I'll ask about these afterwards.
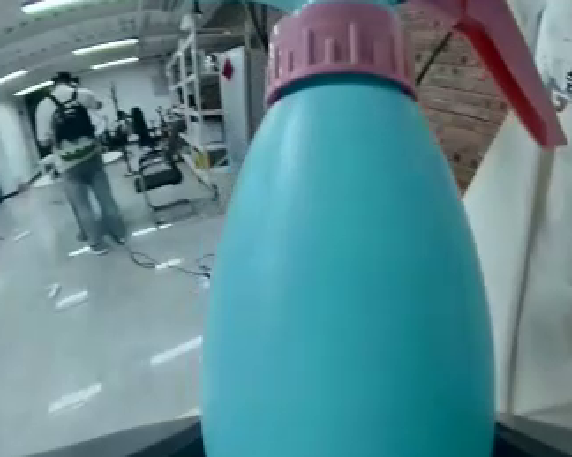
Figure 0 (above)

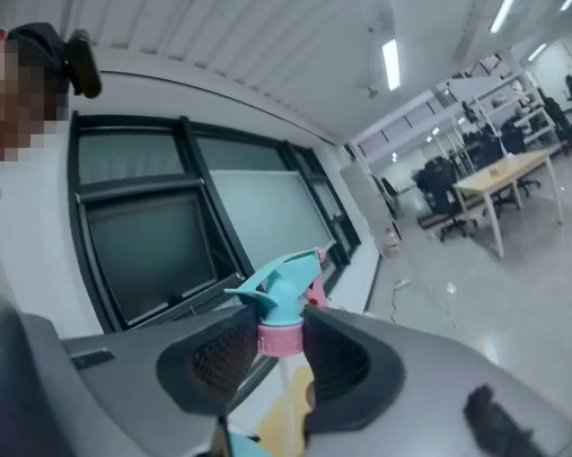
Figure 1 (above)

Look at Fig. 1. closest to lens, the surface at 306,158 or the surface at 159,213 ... surface at 159,213
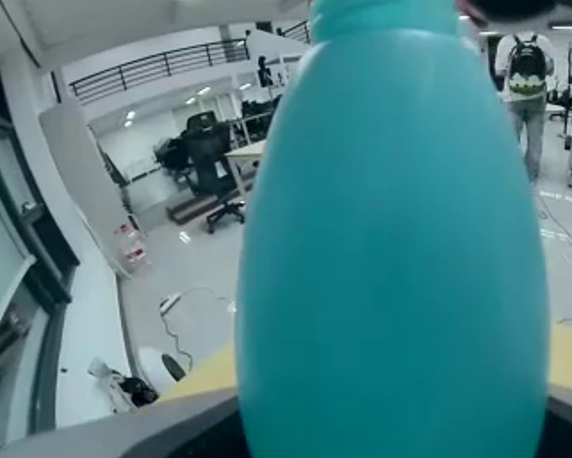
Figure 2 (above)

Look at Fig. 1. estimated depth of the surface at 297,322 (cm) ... 10.1
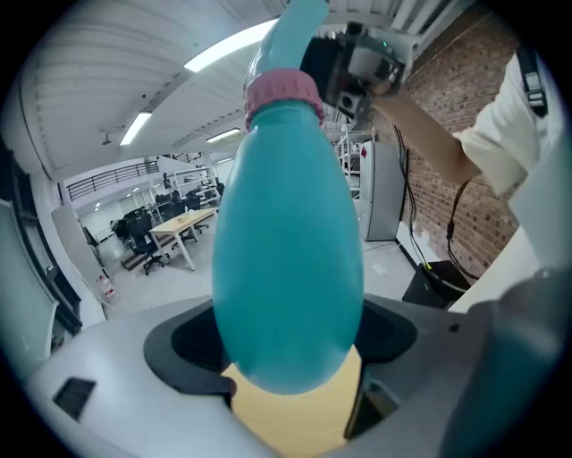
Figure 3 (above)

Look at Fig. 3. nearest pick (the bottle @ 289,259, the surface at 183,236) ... bottle @ 289,259
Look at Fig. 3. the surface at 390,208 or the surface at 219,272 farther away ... surface at 390,208
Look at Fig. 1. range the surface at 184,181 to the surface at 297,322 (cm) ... 138.1
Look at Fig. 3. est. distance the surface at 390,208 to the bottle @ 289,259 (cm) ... 230.9
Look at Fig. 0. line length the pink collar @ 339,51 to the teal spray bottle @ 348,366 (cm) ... 8.0
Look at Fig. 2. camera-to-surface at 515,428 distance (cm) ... 3.9
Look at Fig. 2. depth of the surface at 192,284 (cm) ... 239.5
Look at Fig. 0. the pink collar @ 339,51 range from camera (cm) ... 6.9
